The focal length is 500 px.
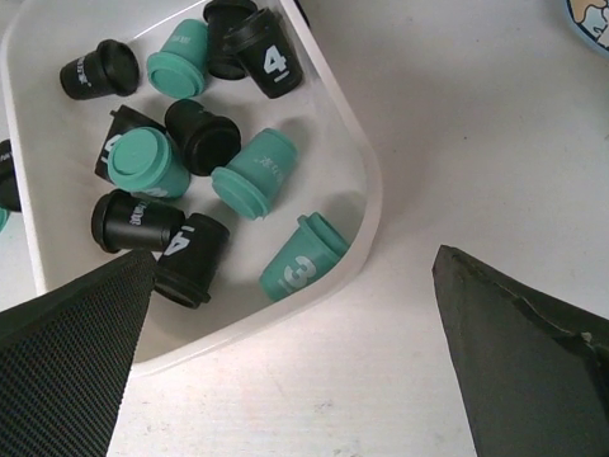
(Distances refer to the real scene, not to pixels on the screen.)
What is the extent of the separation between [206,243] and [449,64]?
16.6 cm

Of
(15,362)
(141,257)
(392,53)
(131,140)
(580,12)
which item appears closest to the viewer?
(15,362)

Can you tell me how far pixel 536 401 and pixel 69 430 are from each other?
87 mm

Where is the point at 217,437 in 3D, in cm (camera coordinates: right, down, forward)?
(-4.3, 10.4, 25.1)

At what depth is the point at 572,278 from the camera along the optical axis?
0.757ft

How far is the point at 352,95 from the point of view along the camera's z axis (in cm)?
28.6

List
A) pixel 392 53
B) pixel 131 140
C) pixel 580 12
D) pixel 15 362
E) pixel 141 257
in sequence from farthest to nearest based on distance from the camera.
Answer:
pixel 392 53 > pixel 131 140 > pixel 580 12 > pixel 141 257 > pixel 15 362

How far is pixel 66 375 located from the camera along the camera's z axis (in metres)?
0.10

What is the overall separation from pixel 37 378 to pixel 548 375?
8.7 centimetres

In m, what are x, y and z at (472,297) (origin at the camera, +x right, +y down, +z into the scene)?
(0.040, 0.016, 0.119)

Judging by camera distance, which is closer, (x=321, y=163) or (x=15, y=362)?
(x=15, y=362)

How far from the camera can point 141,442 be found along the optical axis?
259 mm

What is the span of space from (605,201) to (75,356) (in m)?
0.24

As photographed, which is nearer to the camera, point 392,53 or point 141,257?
point 141,257

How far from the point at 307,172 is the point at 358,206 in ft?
0.12

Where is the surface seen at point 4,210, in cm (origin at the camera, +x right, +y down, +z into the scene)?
(-19.4, -1.2, 31.6)

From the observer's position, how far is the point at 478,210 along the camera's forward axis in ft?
0.82

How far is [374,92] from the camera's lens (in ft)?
0.93

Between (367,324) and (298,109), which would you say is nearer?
(367,324)

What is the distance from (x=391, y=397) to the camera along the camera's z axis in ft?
0.78

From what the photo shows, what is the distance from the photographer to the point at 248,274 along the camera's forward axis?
268 mm

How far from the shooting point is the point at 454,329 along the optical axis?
133 millimetres
